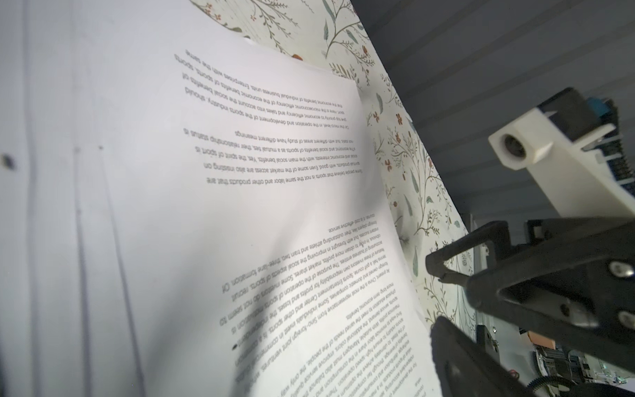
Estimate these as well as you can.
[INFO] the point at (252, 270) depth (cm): 12.0
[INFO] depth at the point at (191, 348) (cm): 9.1
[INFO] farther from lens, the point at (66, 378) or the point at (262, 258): point at (262, 258)
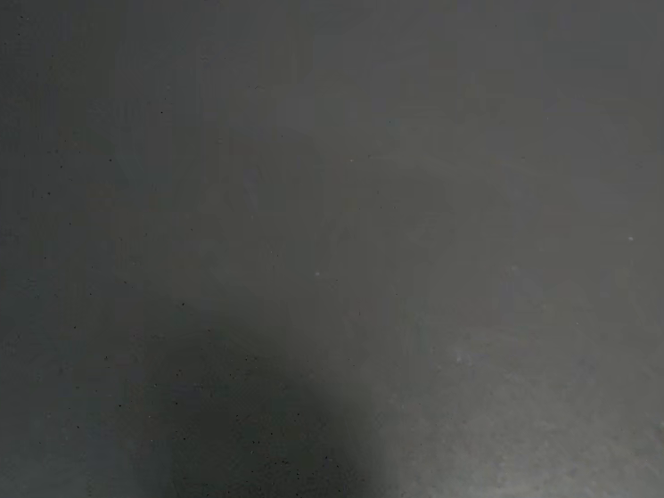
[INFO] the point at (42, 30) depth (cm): 12.8
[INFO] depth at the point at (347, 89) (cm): 13.2
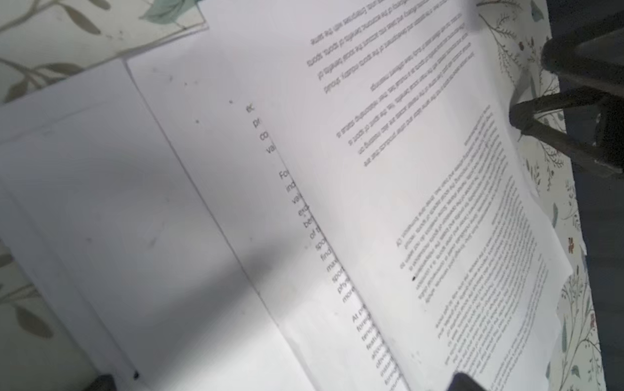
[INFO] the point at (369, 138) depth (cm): 17.0
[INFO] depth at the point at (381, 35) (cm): 18.1
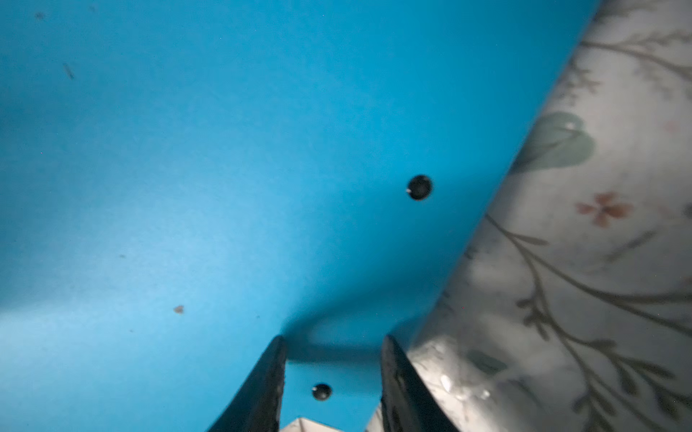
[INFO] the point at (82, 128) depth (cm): 7.8
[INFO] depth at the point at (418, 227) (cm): 8.4
